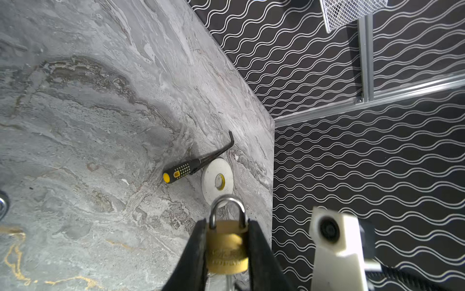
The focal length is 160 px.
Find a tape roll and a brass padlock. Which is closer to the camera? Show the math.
Tape roll: at (217, 175), depth ≈ 43.6 cm
Brass padlock: at (226, 233), depth ≈ 8.1 cm
Compare the depths: 8.1 < 43.6
Closer to the camera: brass padlock
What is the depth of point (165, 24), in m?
0.387
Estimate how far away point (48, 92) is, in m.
0.214
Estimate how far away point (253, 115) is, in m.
0.684
